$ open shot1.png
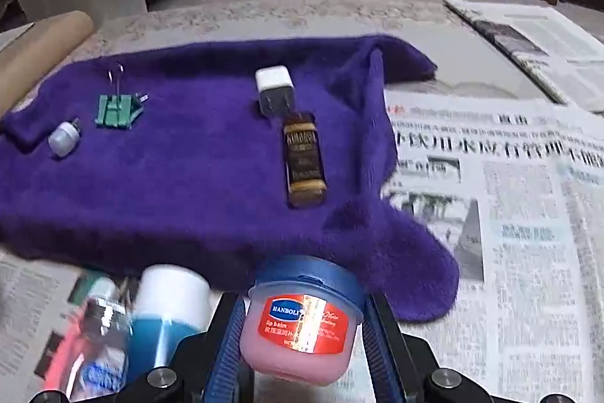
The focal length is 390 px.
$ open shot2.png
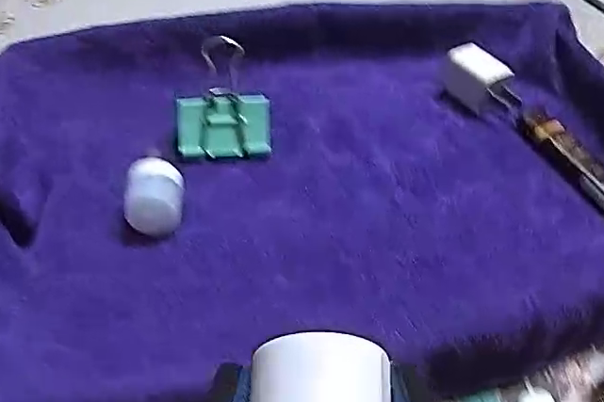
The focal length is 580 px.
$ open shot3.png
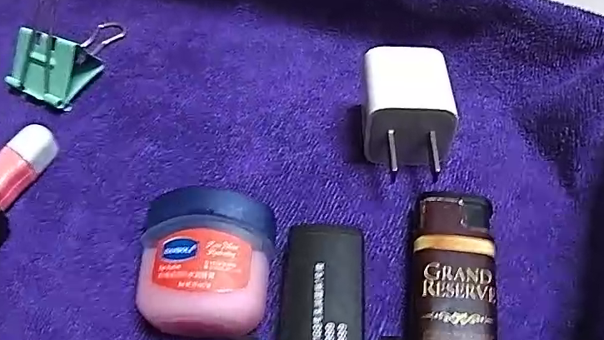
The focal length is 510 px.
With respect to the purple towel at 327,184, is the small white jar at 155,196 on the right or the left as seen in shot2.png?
Left.
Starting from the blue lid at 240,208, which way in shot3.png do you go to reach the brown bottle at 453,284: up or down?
Down.
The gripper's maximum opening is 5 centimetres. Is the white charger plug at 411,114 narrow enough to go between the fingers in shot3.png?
Yes.
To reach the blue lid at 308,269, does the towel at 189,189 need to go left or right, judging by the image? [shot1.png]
Right.
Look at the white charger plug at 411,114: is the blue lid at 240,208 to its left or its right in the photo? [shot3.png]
Left.
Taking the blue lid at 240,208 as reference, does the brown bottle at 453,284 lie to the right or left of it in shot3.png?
Right.
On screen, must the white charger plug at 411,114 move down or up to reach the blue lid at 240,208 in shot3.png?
Down.
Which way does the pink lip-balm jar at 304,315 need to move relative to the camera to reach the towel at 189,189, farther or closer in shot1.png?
Farther.
